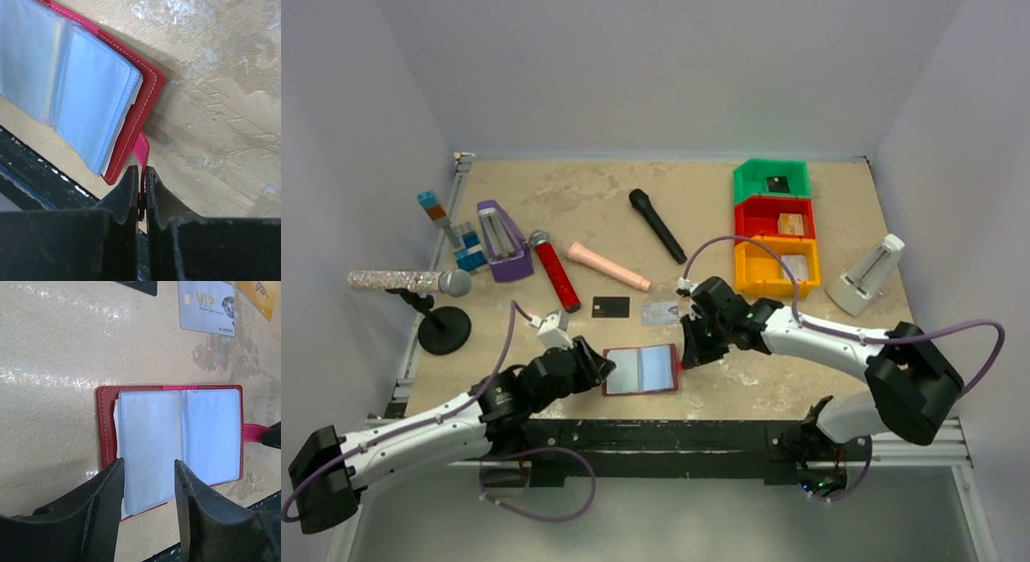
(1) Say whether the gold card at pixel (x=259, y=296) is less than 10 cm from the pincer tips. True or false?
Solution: False.
